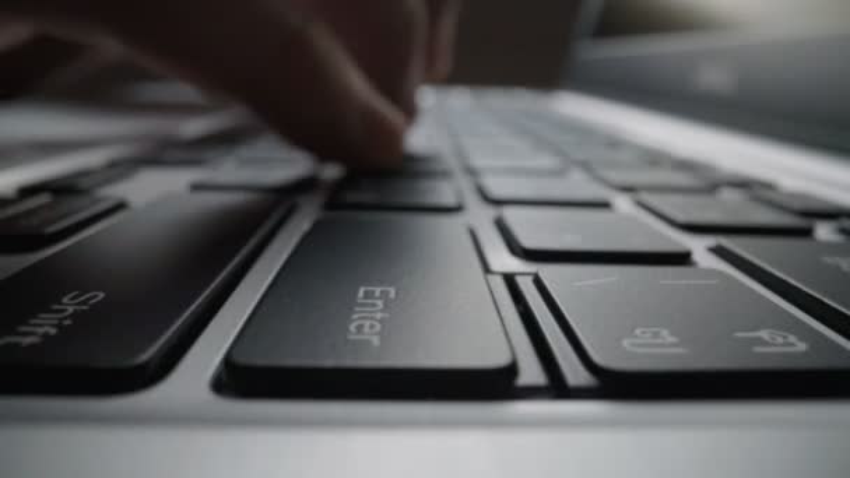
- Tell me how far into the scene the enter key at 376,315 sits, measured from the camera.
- 1.8 inches
